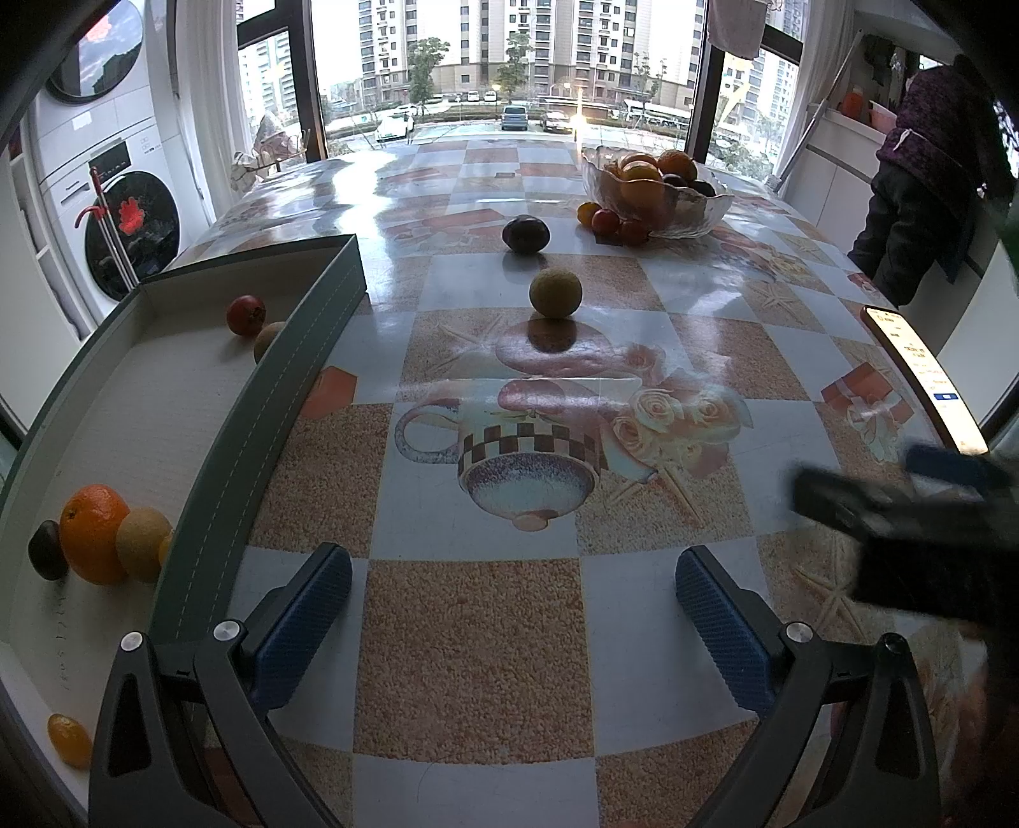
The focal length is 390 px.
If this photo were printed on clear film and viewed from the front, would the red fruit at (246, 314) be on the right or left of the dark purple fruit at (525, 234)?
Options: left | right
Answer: left
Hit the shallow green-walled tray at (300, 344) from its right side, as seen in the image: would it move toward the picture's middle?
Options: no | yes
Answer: no
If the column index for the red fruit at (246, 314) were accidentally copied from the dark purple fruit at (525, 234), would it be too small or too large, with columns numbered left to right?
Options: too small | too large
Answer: too large
